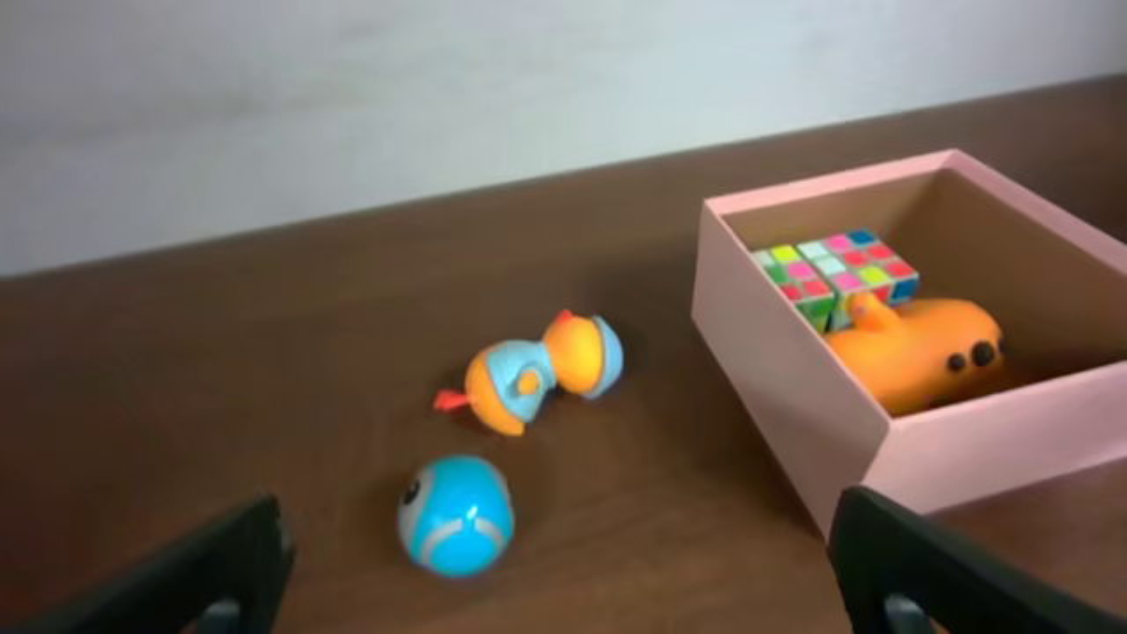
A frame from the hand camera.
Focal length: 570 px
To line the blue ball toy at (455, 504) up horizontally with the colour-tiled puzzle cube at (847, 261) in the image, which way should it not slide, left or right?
left

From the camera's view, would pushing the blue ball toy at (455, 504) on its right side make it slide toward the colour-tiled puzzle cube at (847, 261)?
no

